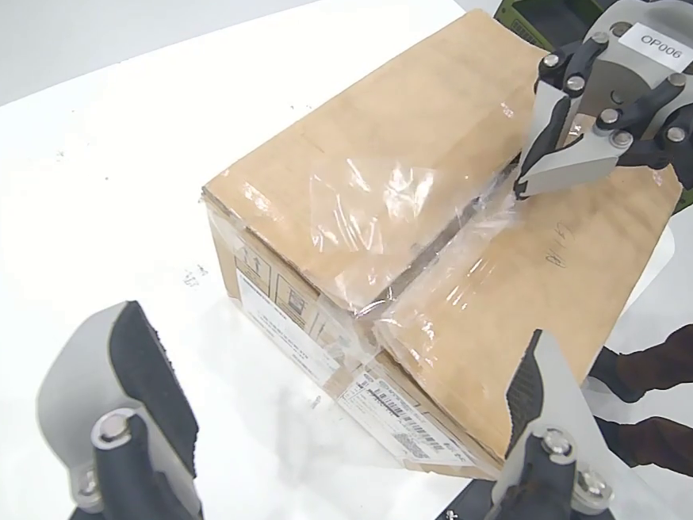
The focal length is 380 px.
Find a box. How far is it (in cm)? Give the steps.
Position in the image: (373, 236)
Endpoints: (313, 111), (589, 365)
Span in the image = √((589 − 313)² + (365 − 111)²) = 375 px
True span ≈ 23.8 cm
Depth = focal length × true span / span in the image = 380 × 23.8 / 375 = 24.1 cm
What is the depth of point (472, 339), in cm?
21.1
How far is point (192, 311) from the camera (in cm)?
35.5
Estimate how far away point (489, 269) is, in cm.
22.9
